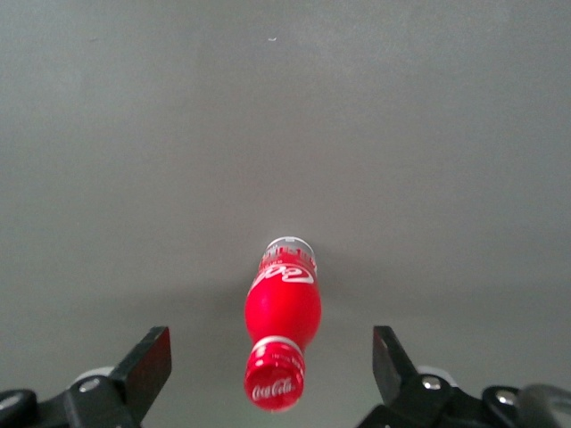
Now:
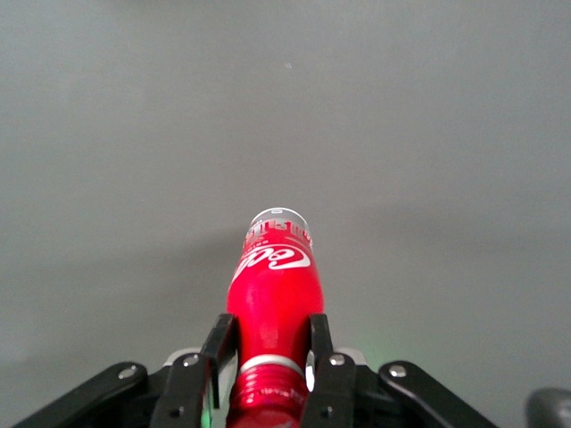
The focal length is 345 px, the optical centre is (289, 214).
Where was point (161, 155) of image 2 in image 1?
[103, 163]
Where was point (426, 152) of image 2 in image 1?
[472, 158]
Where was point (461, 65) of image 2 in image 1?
[519, 33]
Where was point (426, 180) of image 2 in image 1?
[474, 197]
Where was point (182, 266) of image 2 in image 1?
[132, 315]
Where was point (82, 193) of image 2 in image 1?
[1, 213]
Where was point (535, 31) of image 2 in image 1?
out of view
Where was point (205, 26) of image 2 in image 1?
out of view
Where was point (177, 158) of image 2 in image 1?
[124, 166]
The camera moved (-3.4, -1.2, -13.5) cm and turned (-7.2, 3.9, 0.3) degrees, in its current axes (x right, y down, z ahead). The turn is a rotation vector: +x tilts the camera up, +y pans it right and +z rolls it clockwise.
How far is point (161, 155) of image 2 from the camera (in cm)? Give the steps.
Same point in image 1: (103, 163)
Lens distortion: small
With the camera's turn undone = (103, 163) rotated by (7.2, -3.9, -0.3) degrees = (65, 116)
Parallax in x = 65 - 161 = -96 px
Pixels from centre = 65 - 289 = -224 px
Depth = (focal length × move right - pixels from centre × move ahead) / parallax = (345 × (-3.4) - (-224) × (-13.5)) / (-96) = (-1173 - 3024) / (-96) = -4197 / (-96) = 43.7 cm
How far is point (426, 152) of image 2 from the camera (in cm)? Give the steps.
Same point in image 1: (472, 158)
Lens distortion: small
With the camera's turn undone = (472, 158) rotated by (7.2, -3.9, -0.3) degrees = (447, 114)
Parallax in y = 114 - 152 = -38 px
Pixels from centre = 114 - 214 = -100 px
Depth = (focal length × move down - pixels from centre × move ahead) / parallax = (345 × (-1.2) - (-100) × (-13.5)) / (-38) = (-414 - 1350) / (-38) = -1764 / (-38) = 46.4 cm
